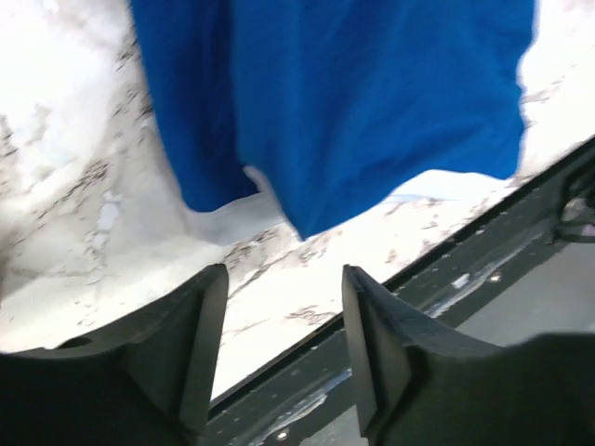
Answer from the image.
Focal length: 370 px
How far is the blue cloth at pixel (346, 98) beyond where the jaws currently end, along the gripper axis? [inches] about 2.0 in
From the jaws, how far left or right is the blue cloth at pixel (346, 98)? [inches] 1.0 in right
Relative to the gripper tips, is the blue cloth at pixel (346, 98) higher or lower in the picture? higher
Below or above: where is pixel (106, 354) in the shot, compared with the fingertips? below
